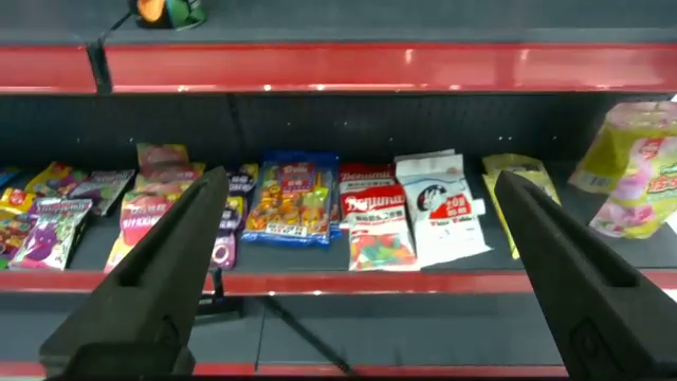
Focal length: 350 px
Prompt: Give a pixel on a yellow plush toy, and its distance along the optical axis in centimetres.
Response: not in view

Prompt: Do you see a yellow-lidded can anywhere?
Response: no

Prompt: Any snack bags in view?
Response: yes

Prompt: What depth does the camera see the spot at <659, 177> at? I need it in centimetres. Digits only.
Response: 56.7

